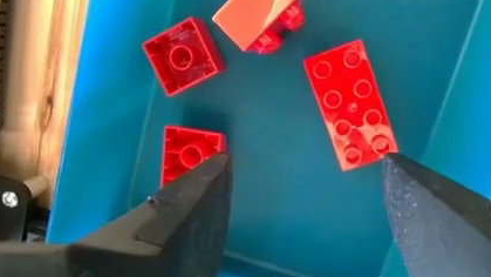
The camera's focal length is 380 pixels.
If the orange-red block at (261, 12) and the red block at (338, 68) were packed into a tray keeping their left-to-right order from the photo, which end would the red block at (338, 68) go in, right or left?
right
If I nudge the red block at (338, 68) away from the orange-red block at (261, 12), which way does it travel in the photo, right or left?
right
